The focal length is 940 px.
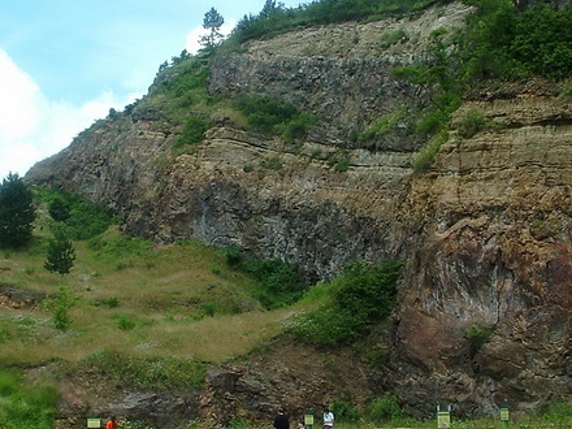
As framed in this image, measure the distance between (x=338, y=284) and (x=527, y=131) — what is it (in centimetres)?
989

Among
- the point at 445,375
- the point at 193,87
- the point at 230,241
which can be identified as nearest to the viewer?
the point at 445,375

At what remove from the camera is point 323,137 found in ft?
158

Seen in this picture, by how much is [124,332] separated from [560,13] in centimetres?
1997

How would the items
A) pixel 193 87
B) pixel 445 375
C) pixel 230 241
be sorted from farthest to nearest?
pixel 193 87, pixel 230 241, pixel 445 375

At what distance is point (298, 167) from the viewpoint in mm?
47943

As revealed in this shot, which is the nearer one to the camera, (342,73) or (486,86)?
(486,86)

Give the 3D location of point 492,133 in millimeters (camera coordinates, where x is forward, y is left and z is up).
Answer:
(32243, -7039, 2784)

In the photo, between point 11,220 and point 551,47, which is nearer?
point 551,47

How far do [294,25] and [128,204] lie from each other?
1446 cm

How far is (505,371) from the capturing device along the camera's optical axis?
2858 cm

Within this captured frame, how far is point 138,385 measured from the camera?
104 ft

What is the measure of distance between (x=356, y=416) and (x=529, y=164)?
33.6ft

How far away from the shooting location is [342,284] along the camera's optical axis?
120ft

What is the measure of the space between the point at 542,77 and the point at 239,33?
29.1 meters

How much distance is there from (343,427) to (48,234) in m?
26.7

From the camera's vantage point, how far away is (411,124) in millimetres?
44707

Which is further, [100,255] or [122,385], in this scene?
[100,255]

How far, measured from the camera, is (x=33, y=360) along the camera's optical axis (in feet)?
107

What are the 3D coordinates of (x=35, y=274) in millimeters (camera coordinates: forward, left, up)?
(44535, 11979, -2894)

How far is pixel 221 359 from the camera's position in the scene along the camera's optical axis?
33341mm

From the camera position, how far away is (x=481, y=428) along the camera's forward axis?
77.9ft

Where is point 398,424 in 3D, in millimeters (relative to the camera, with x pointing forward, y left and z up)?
(28842, -3415, -6384)
